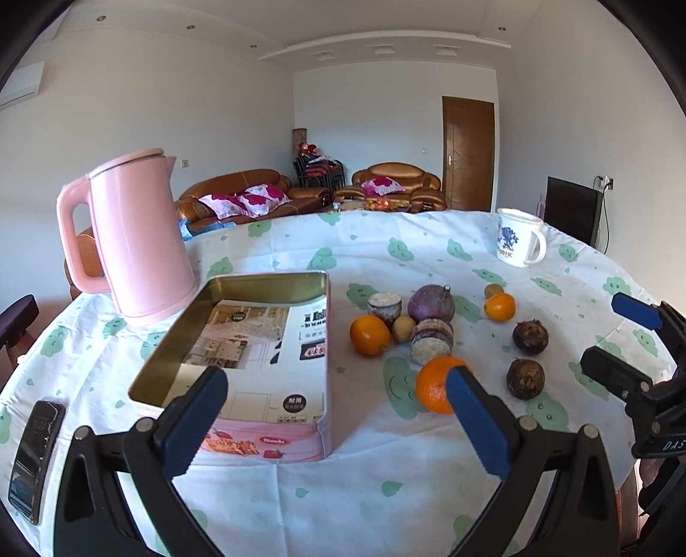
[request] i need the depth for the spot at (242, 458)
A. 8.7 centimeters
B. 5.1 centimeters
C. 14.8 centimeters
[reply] C.
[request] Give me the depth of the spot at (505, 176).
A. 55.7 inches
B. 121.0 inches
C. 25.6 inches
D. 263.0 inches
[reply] B.
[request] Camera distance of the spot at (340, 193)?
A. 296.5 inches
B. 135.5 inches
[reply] B.
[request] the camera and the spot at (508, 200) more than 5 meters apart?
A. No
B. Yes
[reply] A.
